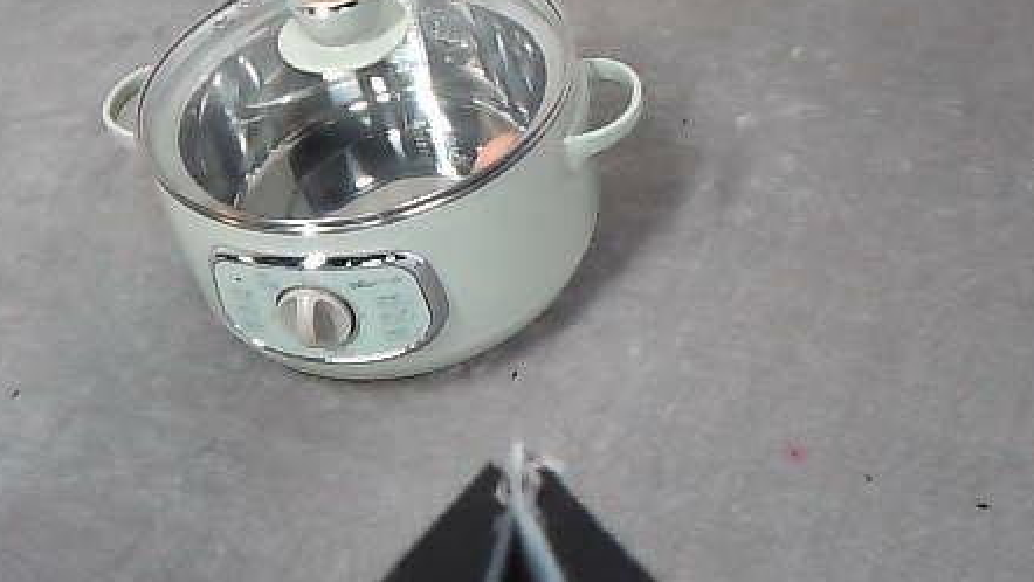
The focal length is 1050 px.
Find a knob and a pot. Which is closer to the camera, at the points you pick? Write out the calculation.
Knob: at (316, 316), depth ~ 52.8 cm
Pot: at (363, 136), depth ~ 67.6 cm
Comparison: 52.8 < 67.6
Answer: knob
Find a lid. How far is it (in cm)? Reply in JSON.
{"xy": [298, 118], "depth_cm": 65.3}
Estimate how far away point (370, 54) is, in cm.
57.5
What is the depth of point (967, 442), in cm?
53.0
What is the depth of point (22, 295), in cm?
68.6
